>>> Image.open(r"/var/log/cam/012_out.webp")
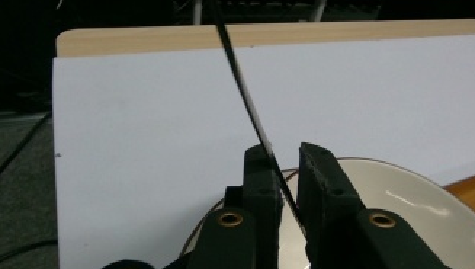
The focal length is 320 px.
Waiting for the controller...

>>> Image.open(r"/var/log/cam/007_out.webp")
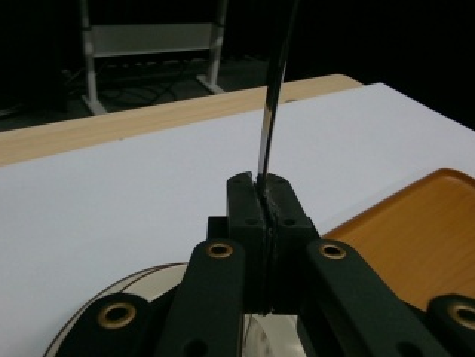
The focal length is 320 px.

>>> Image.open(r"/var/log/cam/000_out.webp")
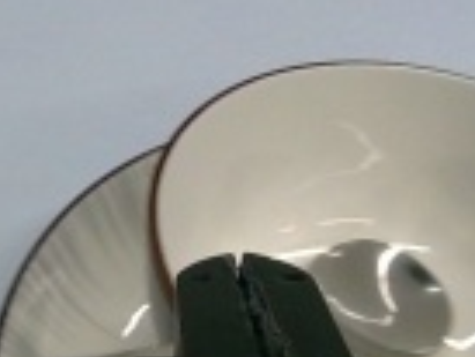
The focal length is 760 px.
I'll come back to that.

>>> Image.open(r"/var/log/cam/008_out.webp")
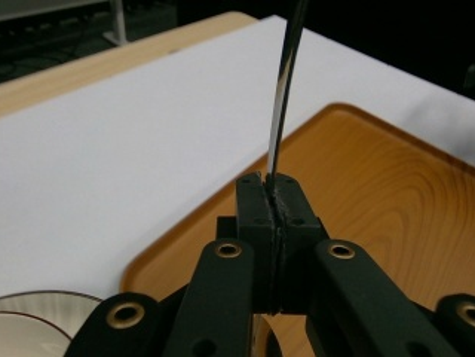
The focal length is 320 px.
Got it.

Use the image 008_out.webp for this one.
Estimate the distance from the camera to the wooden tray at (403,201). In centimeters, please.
34.2
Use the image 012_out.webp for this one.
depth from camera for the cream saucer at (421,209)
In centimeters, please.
15.1
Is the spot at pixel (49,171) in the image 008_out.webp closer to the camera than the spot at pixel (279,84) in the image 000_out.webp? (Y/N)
N
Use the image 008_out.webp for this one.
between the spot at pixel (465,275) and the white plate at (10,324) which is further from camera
spot at pixel (465,275)
